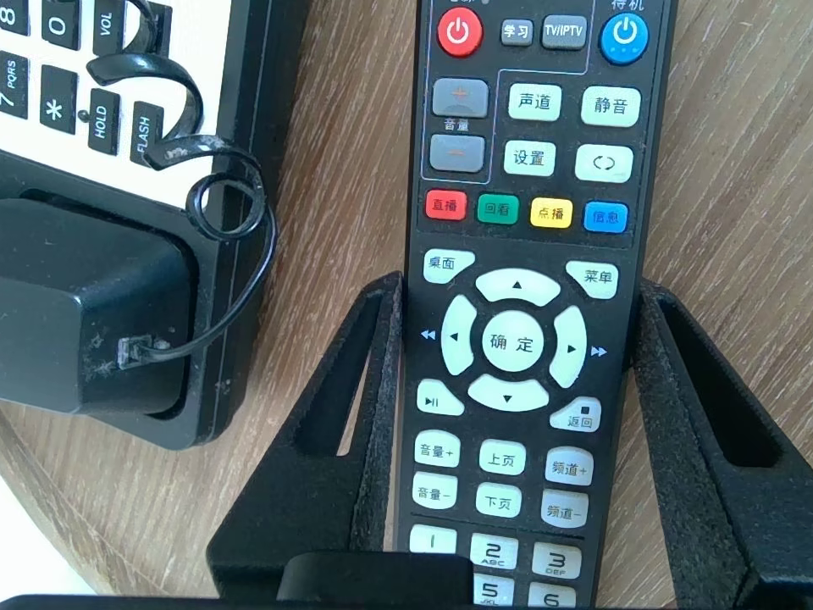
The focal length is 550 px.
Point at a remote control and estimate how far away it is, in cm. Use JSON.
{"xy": [523, 253], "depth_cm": 11.6}
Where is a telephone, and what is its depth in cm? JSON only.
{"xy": [57, 92], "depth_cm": 14.0}
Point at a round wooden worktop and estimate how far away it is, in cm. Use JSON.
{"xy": [794, 212], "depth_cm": 12.8}
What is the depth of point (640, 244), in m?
0.113
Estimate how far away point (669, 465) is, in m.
0.095
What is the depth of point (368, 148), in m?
0.158
